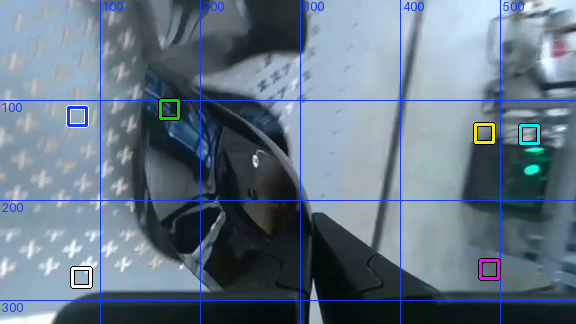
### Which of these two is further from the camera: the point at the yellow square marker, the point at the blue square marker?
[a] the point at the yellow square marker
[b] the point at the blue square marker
a

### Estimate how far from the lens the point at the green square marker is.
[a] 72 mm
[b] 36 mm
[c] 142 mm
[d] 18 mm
c

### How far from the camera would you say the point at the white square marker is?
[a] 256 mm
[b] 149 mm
b

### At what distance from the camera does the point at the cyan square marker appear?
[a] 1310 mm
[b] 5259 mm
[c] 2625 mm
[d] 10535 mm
c

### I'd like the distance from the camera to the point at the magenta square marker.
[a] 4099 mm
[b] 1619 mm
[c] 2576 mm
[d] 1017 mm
c

